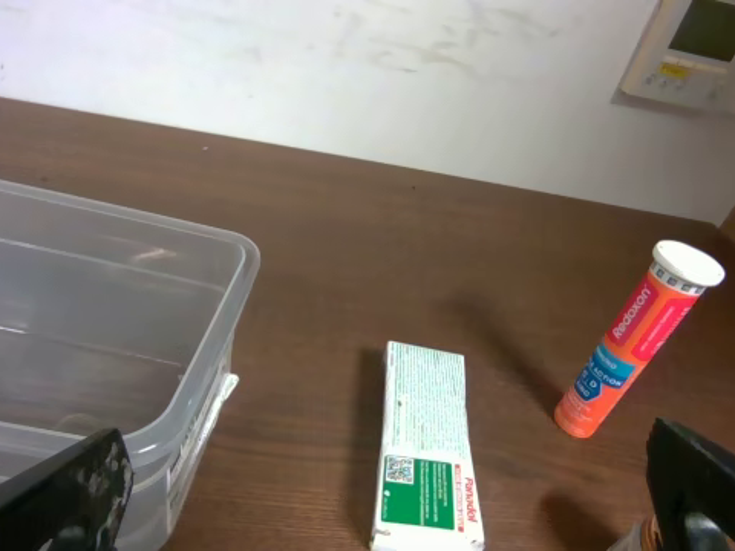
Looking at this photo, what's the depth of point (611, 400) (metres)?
About 0.305 metres.
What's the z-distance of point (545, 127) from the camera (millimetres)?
Close to 600 millimetres.
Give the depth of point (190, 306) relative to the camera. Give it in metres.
0.270 metres or so.
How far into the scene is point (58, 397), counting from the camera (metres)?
Around 0.267 metres.
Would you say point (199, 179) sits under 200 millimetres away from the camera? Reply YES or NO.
NO
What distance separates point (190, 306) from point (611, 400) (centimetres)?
Around 25.6 centimetres, point to point.
